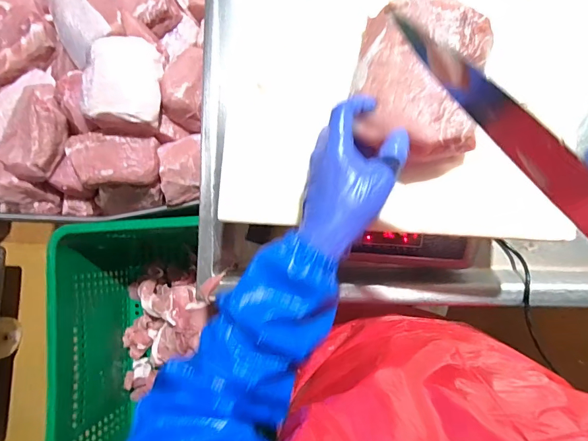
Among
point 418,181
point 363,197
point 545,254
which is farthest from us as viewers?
point 545,254

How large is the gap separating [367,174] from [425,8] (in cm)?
18.1

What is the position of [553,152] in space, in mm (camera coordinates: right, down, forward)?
(170, -45, 250)

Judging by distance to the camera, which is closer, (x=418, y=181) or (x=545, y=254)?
(x=418, y=181)

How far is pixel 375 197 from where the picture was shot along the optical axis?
1.093 feet

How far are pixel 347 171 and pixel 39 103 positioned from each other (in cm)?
61.1

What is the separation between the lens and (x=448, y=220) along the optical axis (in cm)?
39.6

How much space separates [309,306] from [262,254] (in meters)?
0.061

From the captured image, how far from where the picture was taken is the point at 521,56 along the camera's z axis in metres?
0.561

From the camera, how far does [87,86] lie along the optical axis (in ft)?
2.075

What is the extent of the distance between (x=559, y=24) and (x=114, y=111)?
685mm

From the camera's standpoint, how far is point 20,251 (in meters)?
1.410

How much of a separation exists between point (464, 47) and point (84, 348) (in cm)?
78.4

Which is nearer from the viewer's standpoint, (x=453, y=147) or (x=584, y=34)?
(x=453, y=147)

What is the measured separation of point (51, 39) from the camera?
0.743 meters

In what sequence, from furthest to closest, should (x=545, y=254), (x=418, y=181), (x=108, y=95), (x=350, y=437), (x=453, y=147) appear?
1. (x=108, y=95)
2. (x=545, y=254)
3. (x=418, y=181)
4. (x=453, y=147)
5. (x=350, y=437)

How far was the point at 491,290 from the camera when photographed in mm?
503

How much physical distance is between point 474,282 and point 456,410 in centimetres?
31.5

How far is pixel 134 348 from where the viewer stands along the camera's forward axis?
871 millimetres

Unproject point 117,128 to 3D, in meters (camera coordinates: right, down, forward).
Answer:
(-0.303, -0.158, 0.656)

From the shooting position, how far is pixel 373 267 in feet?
1.755

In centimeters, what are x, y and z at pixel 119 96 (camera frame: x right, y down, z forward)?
(-28.5, -20.3, 62.5)

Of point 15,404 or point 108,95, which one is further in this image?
point 15,404
